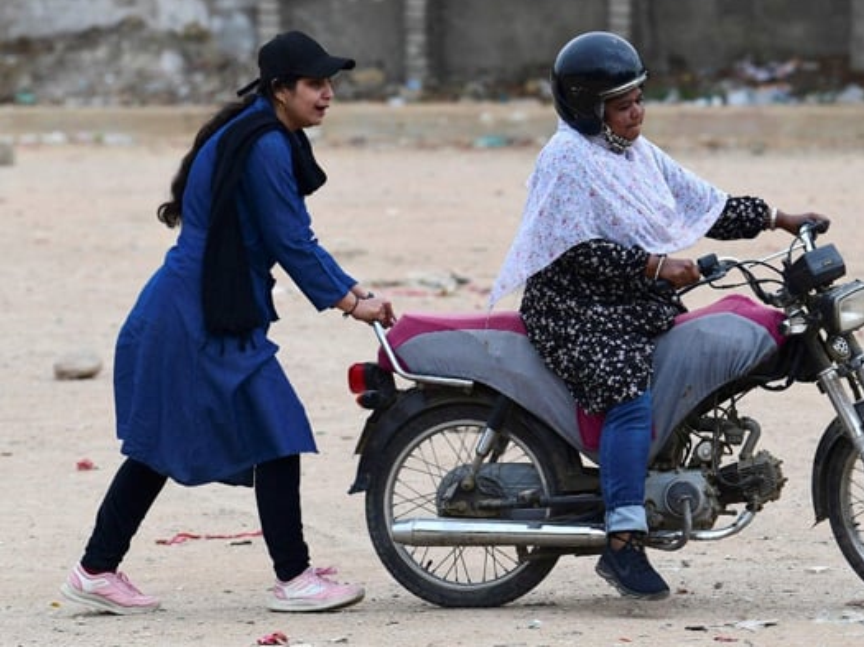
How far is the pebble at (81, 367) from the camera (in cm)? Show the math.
Endpoints: (52, 366), (103, 364)
Actual size ~ 22.8 cm
Size in the image = sqrt((103 - 52)**2 + (366 - 364)**2) = 51 px
Focal length ~ 4300 px
Distance from the camera = focal length * actual size / size in the image = 4300 * 22.8 / 51 = 1922.4 cm
